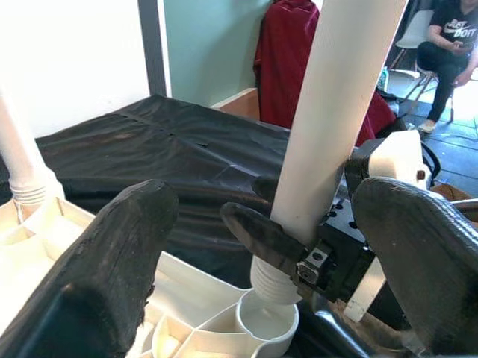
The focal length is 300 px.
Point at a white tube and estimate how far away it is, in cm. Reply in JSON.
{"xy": [355, 30], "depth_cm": 13.4}
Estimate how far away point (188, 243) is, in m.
0.384
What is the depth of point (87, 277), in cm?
5.7
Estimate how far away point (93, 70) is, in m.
0.734
